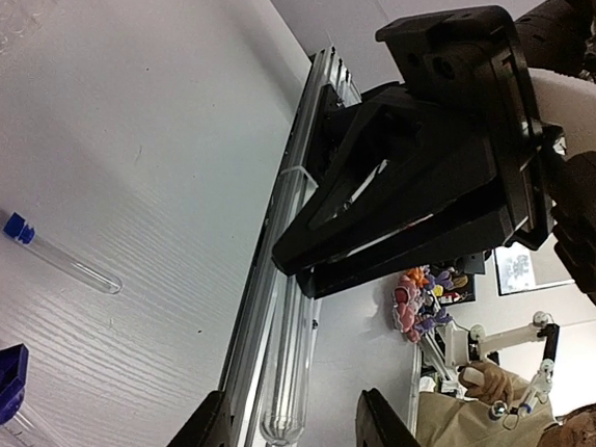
The camera's distance to the surface at column 39, row 117 comes out to 17.5 centimeters.
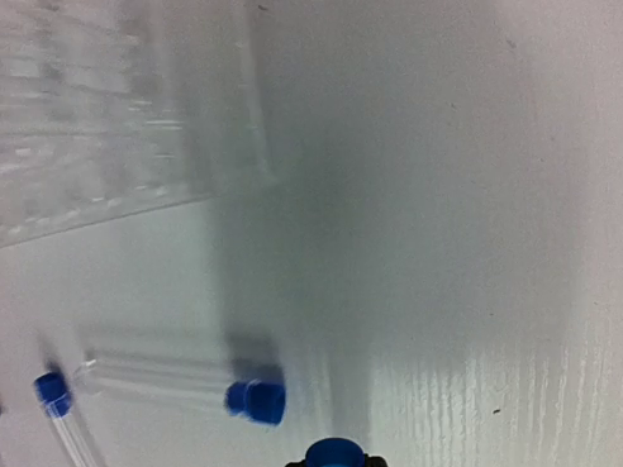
The camera's distance to the surface at column 56, row 17 comes out to 15.5 centimeters.
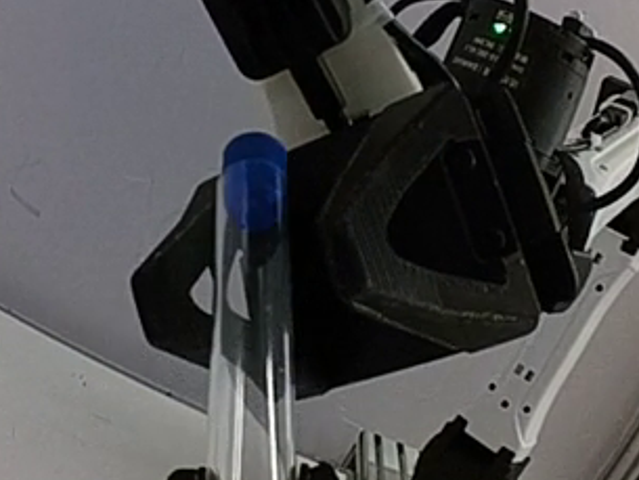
The camera's distance to the surface at column 40, row 17 comes out to 68.4 centimeters.
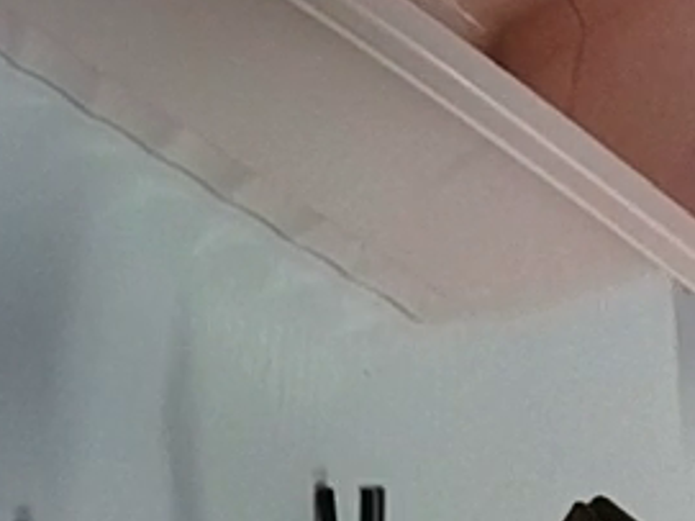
The camera's distance to the surface at column 521, row 360 comes out to 37.3 centimeters.
